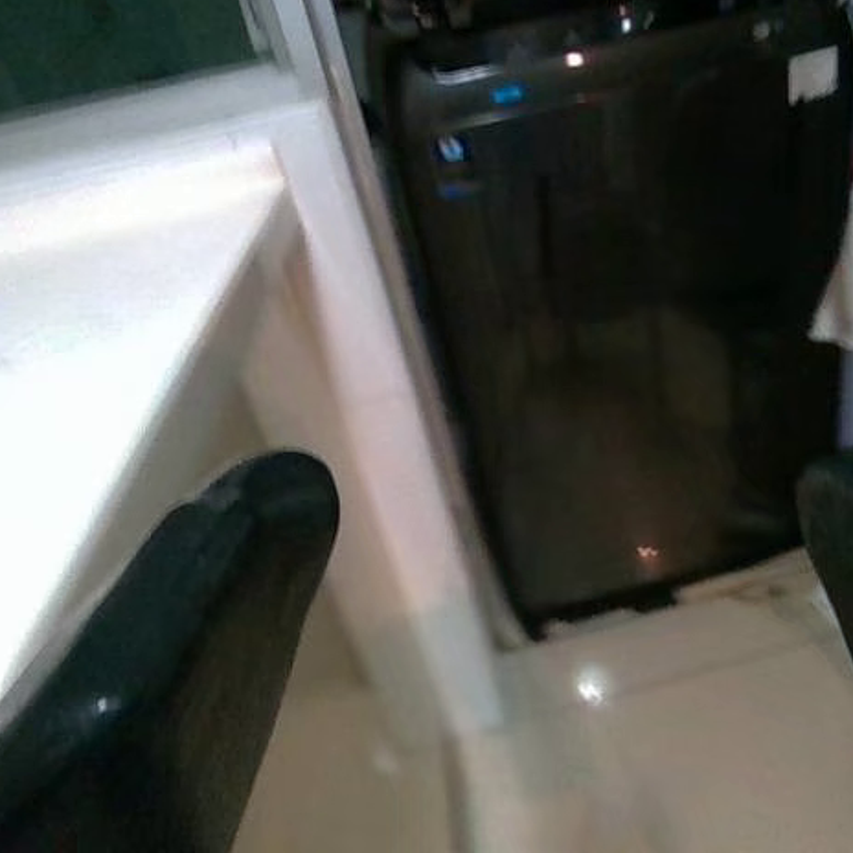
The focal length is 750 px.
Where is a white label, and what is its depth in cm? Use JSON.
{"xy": [811, 70], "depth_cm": 80.9}
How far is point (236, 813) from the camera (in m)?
0.072
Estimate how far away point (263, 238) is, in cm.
49.2
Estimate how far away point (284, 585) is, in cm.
8.2
